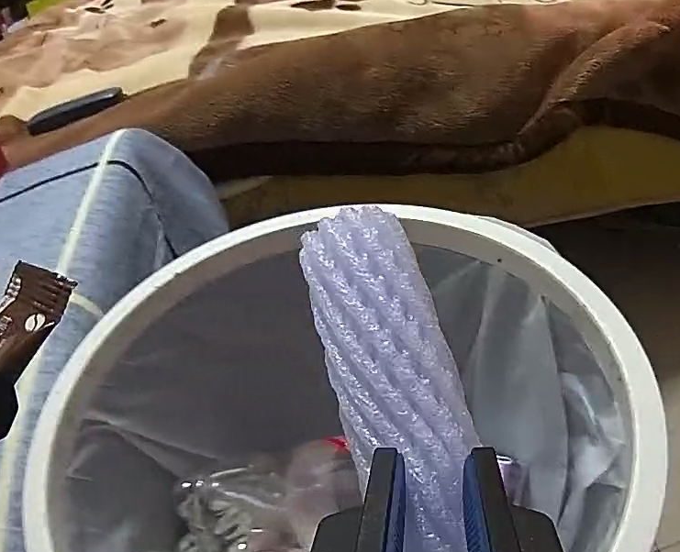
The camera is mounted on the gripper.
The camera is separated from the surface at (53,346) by 25.3 cm.
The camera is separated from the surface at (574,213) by 67.9 cm.
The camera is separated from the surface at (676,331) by 79.7 cm.
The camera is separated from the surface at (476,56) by 60.5 cm.
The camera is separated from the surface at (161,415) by 26.1 cm.
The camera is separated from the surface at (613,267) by 93.0 cm.
